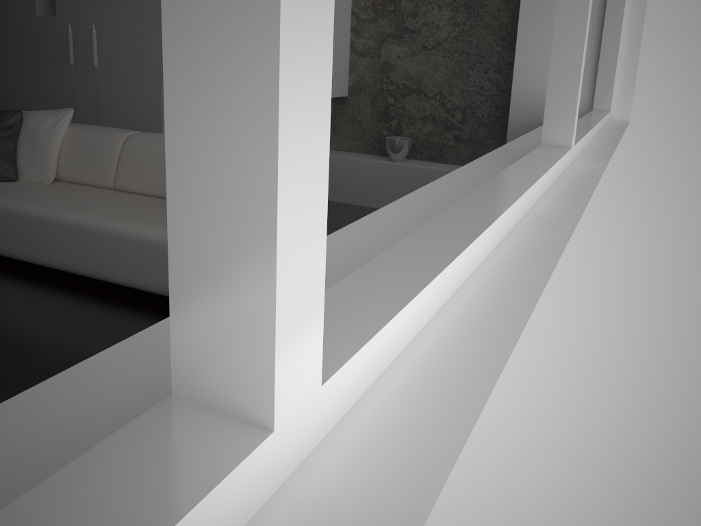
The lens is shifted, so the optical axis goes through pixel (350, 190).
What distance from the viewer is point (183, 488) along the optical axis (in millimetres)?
429

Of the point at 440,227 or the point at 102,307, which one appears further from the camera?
the point at 102,307

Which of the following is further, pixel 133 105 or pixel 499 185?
pixel 133 105

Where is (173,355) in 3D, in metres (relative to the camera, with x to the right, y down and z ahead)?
(-0.16, 0.15, 0.53)

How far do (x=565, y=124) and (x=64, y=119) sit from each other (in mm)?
3081

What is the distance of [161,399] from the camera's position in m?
0.64

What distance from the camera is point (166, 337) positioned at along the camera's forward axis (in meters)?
0.77

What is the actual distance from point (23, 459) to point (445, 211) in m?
0.87

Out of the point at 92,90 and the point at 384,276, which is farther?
the point at 92,90

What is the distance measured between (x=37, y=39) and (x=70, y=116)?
319 cm

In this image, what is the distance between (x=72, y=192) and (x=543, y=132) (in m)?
2.67

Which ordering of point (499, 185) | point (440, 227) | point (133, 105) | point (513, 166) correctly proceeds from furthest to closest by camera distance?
point (133, 105) > point (513, 166) > point (499, 185) > point (440, 227)

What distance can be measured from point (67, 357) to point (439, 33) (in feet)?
11.6

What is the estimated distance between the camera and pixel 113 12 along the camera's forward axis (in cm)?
586

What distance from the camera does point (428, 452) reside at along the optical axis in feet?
1.88

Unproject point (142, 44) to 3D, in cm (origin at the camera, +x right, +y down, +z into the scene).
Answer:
(-200, -140, 577)

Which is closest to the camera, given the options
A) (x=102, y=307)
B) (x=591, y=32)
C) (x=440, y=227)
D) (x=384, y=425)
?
(x=384, y=425)

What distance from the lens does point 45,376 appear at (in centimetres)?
228

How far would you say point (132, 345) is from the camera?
0.75m

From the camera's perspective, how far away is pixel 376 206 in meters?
4.96

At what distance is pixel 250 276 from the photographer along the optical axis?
0.48m

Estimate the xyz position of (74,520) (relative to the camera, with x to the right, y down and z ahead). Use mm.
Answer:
(-181, 217, 397)

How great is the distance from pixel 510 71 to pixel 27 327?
11.7 feet
